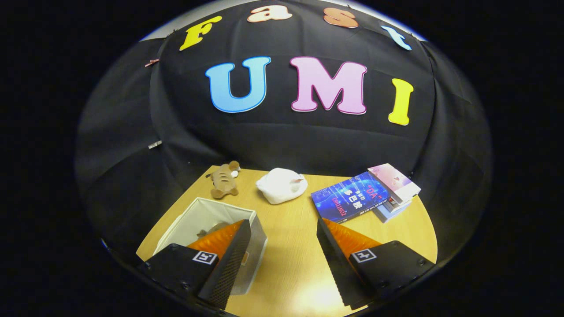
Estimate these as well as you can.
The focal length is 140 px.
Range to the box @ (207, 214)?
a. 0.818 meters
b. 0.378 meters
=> b.
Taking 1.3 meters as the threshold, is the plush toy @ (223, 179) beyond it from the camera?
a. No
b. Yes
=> a.
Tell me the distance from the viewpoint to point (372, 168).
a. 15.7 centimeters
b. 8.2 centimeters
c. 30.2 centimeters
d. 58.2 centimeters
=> d.
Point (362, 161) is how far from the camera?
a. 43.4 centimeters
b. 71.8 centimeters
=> b.
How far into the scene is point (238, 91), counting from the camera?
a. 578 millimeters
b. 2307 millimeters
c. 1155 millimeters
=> a.
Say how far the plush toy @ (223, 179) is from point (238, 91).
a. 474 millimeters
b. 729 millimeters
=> a.
